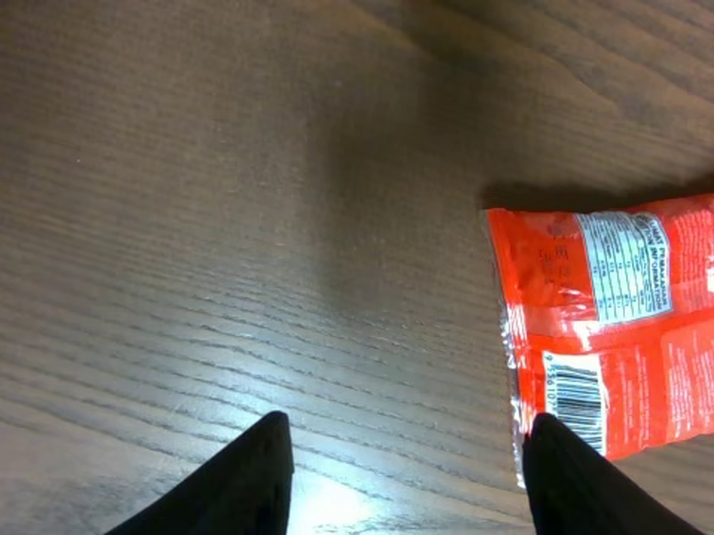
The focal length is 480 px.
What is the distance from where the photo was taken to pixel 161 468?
0.647 feet

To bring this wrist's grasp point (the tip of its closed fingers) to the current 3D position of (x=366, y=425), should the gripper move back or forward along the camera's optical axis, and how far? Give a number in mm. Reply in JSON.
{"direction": "forward", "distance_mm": 103}

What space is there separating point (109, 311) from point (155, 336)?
1.9cm

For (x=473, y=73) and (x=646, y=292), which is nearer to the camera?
(x=646, y=292)

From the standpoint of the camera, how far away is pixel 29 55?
0.613ft

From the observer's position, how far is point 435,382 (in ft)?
0.647

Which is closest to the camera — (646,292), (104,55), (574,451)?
(574,451)

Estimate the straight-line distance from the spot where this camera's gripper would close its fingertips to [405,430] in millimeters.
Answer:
109

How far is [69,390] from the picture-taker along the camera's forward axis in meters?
0.194

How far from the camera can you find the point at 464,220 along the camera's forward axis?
0.635 ft

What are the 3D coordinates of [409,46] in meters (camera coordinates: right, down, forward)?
(0.021, -0.087, 0.189)

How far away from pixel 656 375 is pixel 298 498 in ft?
0.488

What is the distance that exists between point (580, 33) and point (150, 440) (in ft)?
0.780

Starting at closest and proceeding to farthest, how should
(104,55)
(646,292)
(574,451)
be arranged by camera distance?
(574,451)
(646,292)
(104,55)

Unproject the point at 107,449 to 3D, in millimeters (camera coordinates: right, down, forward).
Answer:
(-96, 71, 196)

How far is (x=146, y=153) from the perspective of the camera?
0.622ft

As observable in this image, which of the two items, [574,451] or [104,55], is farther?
[104,55]

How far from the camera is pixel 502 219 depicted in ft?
0.597

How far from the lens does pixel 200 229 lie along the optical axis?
19.2 centimetres

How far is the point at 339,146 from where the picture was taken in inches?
7.51

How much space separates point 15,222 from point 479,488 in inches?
8.24

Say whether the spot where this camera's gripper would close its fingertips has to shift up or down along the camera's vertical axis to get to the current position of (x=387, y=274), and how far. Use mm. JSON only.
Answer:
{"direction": "up", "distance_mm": 31}

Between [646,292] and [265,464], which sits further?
[646,292]

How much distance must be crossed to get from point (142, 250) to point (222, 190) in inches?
1.48

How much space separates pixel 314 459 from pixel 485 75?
0.171m

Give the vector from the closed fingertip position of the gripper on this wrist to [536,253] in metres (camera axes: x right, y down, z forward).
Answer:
(0.058, -0.039, 0.080)

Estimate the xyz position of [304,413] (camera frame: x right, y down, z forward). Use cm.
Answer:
(-2.1, 5.9, 19.7)
